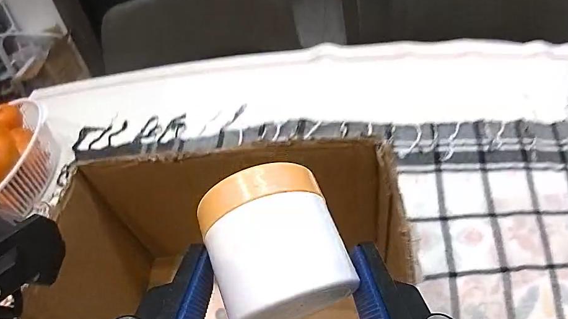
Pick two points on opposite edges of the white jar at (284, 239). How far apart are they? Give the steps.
Actual size ≈ 3.6 cm
Edges: (212, 264), (333, 223)
Apparent size = sqrt((333 - 212)^2 + (264 - 223)^2) = 128 px
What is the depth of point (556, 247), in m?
0.29
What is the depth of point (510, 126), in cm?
40.3
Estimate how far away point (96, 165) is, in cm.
26.6
